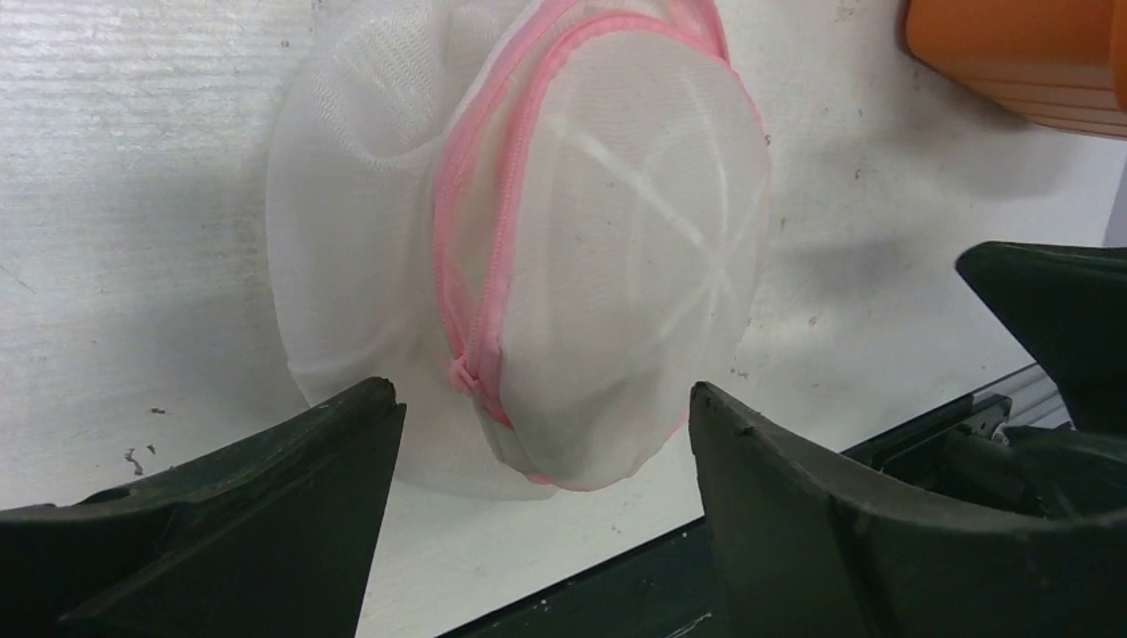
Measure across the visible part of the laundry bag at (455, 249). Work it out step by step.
True span ≈ 15.5 cm
Opposite edges: (269, 249), (762, 249)
Span in pixels = 762 - 269 = 493 px
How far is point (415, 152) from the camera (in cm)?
17.2
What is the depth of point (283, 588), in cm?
8.8
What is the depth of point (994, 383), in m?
0.479
